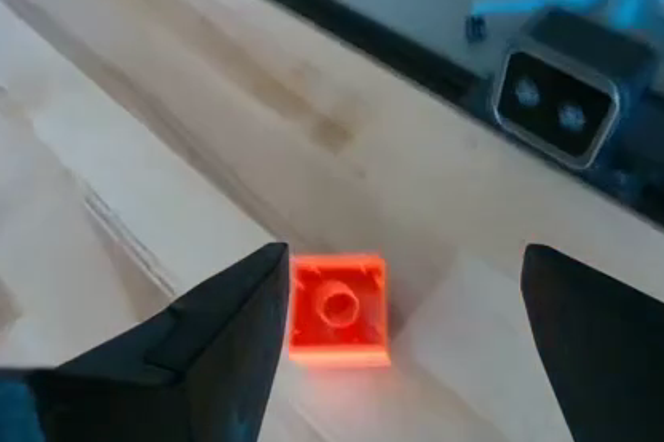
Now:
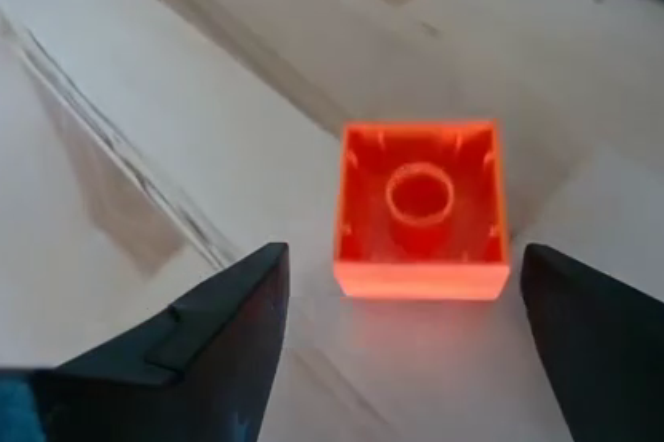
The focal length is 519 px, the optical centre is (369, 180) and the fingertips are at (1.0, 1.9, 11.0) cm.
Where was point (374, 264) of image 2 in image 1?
[313, 351]
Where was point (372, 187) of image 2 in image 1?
[311, 302]
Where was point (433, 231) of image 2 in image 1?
[346, 329]
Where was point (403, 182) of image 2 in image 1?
[329, 299]
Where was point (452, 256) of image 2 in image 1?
[361, 342]
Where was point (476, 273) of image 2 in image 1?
[374, 351]
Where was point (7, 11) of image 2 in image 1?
[65, 161]
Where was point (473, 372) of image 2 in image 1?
[381, 412]
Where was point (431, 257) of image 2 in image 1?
[349, 343]
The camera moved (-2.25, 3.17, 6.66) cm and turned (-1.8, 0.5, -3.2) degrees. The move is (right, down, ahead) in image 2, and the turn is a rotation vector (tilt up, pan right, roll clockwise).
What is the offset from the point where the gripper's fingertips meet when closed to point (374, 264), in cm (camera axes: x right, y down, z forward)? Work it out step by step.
Same point in image 1: (313, 351)
Lens distortion: small
Without the rotation = (313, 351) rotated by (1.8, -0.5, 3.2) degrees = (300, 330)
Shift in x = 300 - 374 = -74 px
Pixels from centre = 300 - 369 = -69 px
Depth = (focal length * move right - pixels from centre * move ahead) / shift = (519 * (-2.25) - (-69) * 6.66) / (-74) = (-1167.75 - (-459.54)) / (-74) = -708.21 / (-74) = 9.6 cm
Right of the camera = (x - centre x) * depth / focal length = (374 - 369) * 9.6 / 519 = 0.1 cm
Down from the camera = (y - centre y) * depth / focal length = (264 - 180) * 9.6 / 519 = 1.6 cm
From the fingertips = (right, down, depth) - fingertips = (0.1, 1.6, 9.6) - (1.0, 1.9, 11.0) = (-0.9, -0.3, -1.4) cm
Between the fingers? yes
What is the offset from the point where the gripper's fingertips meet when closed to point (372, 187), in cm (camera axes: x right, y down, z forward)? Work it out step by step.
Same point in image 1: (311, 302)
Lens distortion: small
Without the rotation = (311, 302) rotated by (1.8, -0.5, 3.2) degrees = (301, 282)
Shift in y = 282 - 187 = 95 px
Pixels from centre = 282 - 180 = 102 px
Depth = (focal length * move down - pixels from centre * move ahead) / shift = (519 * 3.17 - 102 * 6.66) / 95 = (1645.23 - 679.32) / 95 = 965.91 / 95 = 10.2 cm
Right of the camera = (x - centre x) * depth / focal length = (372 - 369) * 10.2 / 519 = 0.1 cm
Down from the camera = (y - centre y) * depth / focal length = (187 - 180) * 10.2 / 519 = 0.1 cm
From the fingertips = (right, down, depth) - fingertips = (0.1, 0.1, 10.2) - (1.0, 1.9, 11.0) = (-0.9, -1.8, -0.8) cm
Between the fingers? no
